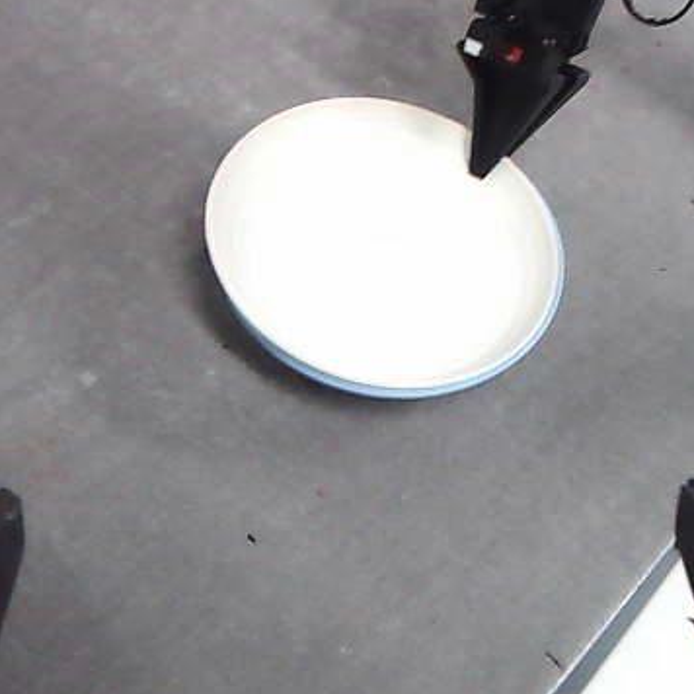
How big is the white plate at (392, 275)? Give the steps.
Actual size ≈ 21.1 cm
Edge pixels: (219, 167), (545, 330)
Size in the image = √((545 − 219)² + (330 − 167)²) = 364 px
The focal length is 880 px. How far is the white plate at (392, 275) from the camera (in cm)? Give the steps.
Depth = focal length × actual size / size in the image = 880 × 21.1 / 364 = 51.0 cm
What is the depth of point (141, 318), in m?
0.532
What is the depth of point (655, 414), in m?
0.515
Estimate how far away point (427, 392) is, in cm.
47.3
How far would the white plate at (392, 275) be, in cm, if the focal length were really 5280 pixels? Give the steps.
Depth = focal length × actual size / size in the image = 5280 × 21.1 / 364 = 306.1 cm
